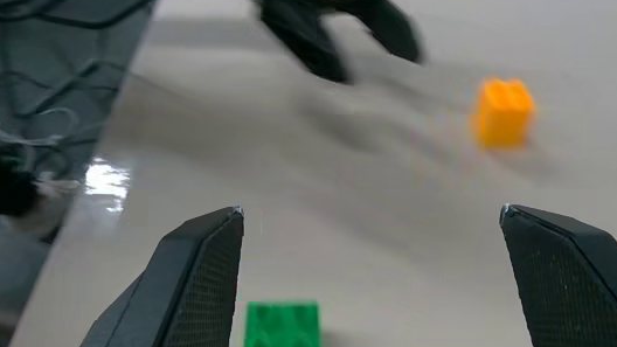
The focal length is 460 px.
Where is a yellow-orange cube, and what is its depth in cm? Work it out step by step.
Location: (503, 117)
Opposite edges: (503, 81), (503, 147)
Apparent span = 147 - 81 = 66 px
Physical span ≈ 4.8 cm
Depth = focal length · physical span / apparent span = 460 · 4.8 / 66 = 33.5 cm
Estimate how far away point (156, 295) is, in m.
0.066
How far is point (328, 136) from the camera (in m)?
0.328
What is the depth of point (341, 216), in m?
0.273
